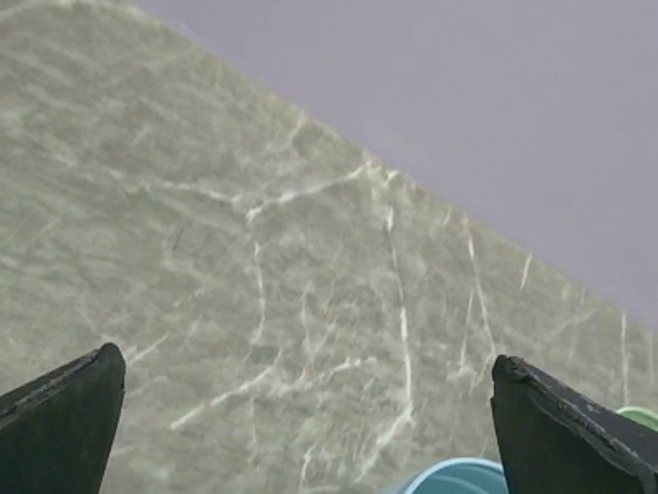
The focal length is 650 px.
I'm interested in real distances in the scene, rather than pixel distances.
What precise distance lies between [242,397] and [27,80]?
0.251 metres

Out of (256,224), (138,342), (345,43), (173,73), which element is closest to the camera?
(138,342)

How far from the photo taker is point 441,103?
58.9 cm

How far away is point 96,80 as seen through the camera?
468 millimetres

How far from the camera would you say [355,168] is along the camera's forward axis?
59.0 centimetres

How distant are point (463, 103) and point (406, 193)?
0.094 m

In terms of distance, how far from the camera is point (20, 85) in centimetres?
42.5

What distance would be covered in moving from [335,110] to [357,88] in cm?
2.9

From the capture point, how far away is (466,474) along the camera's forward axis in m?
0.238

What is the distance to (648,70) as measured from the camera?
548 mm

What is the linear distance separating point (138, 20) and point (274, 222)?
206 mm

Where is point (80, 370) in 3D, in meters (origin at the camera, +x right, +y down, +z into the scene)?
(-0.050, 0.025, 0.128)

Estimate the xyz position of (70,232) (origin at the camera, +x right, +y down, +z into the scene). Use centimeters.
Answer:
(-15.2, -0.8, 38.1)

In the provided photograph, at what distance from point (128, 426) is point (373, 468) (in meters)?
0.159

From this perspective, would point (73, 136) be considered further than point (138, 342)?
Yes

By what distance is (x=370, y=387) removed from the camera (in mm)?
444

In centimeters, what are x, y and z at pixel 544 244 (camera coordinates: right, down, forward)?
(22.7, -0.2, 68.5)

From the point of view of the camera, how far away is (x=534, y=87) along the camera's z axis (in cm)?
56.9

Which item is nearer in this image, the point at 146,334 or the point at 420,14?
the point at 146,334

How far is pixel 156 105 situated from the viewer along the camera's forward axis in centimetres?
48.8

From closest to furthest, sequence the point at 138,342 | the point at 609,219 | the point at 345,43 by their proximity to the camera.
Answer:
the point at 138,342 < the point at 345,43 < the point at 609,219

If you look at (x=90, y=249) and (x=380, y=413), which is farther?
(x=380, y=413)

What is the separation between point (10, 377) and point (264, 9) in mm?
363
